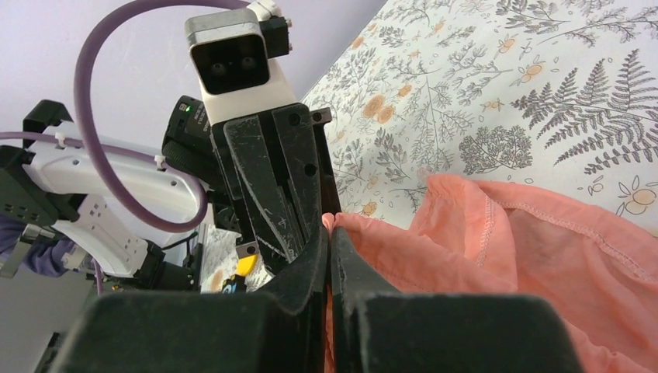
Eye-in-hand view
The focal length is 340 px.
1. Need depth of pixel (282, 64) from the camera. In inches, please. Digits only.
30.0
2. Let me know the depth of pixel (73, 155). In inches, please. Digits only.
12.6
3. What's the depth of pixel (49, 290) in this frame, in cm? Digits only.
196.9
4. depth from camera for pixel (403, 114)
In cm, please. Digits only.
42.3
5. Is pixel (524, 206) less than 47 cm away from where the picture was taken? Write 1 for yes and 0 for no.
1
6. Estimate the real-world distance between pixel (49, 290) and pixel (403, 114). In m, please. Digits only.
2.449
